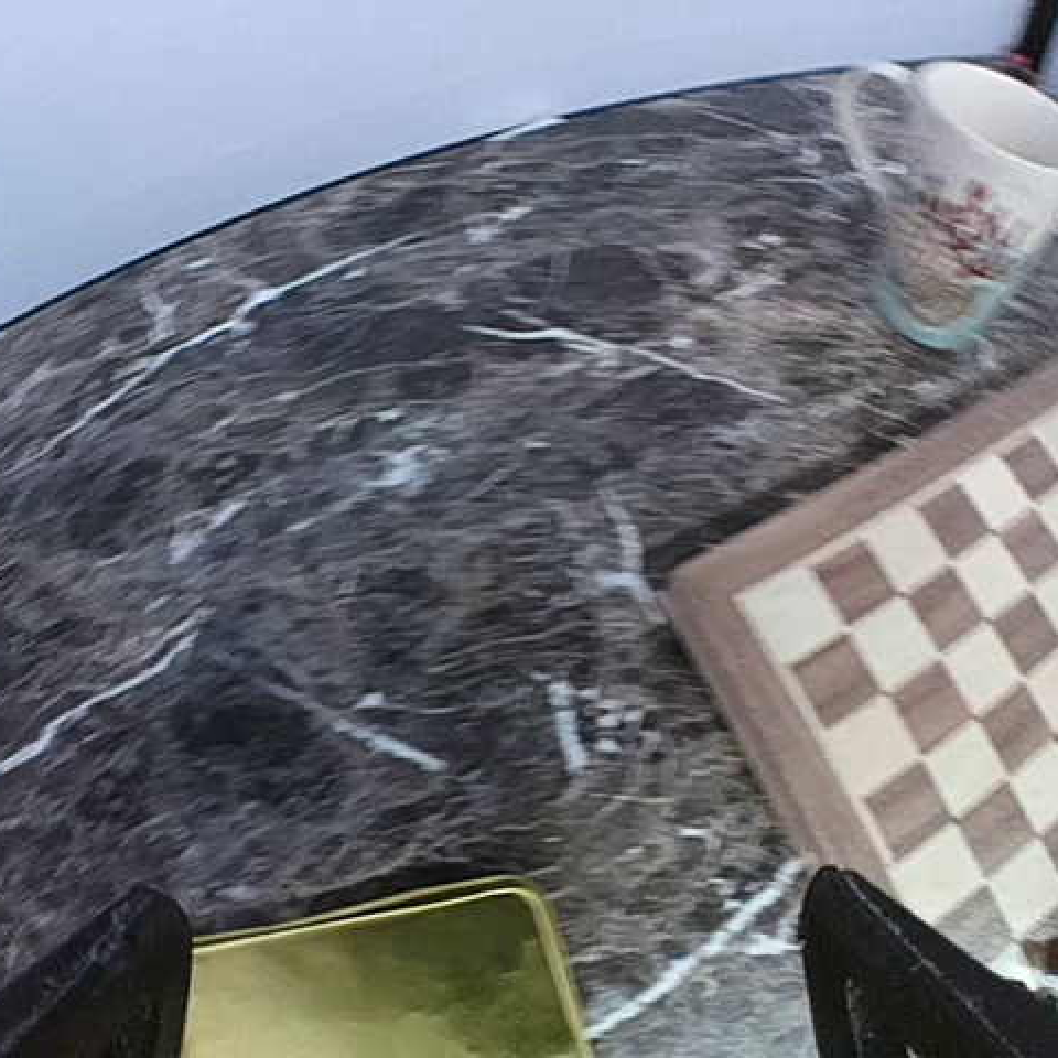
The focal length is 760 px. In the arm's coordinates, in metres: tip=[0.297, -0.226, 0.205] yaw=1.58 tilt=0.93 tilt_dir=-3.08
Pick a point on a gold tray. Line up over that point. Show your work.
Gold tray: at (450, 970)
Where the gripper would land: (530, 921)
Offset right in the image ≈ -0.031 m
Offset up in the image ≈ -0.020 m
Image right, in the arm's axes = (cos(yaw), sin(yaw)) = (cos(1.58), sin(1.58)) = (-0.009, 1.000)
Image up, in the arm's axes = (-sin(yaw), cos(yaw)) = (-1.000, -0.009)
Move = offset right × image right + offset up × image up = -0.031 × (-0.009, 1.000) + (-0.020) × (-1.000, -0.009) = (0.020, -0.031) m
Target = tip + move = (0.297, -0.226) + (0.020, -0.031) = (0.317, -0.257) m
Length of the move = √(0.020² + (-0.031)²) = 0.037 m
Already lined up (within 0.02 m)? 0.037 ≥ 0.02, so no
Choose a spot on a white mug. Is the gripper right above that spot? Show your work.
White mug: at (995, 164)
Where the gripper would land: (530, 921)
Offset right in the image ≈ 0.220 m
Offset up in the image ≈ 0.261 m
Image right, in the arm's axes = (cos(yaw), sin(yaw)) = (cos(1.58), sin(1.58)) = (-0.009, 1.000)
Image up, in the arm's axes = (-sin(yaw), cos(yaw)) = (-1.000, -0.009)
Move = offset right × image right + offset up × image up = 0.220 × (-0.009, 1.000) + 0.261 × (-1.000, -0.009) = (-0.263, 0.218) m
Target = tip + move = (0.297, -0.226) + (-0.263, 0.218) = (0.034, -0.008) m
Length of the move = √((-0.263)² + 0.218²) = 0.342 m
Lined up (within 0.02 m)? 0.342 ≥ 0.02, so no
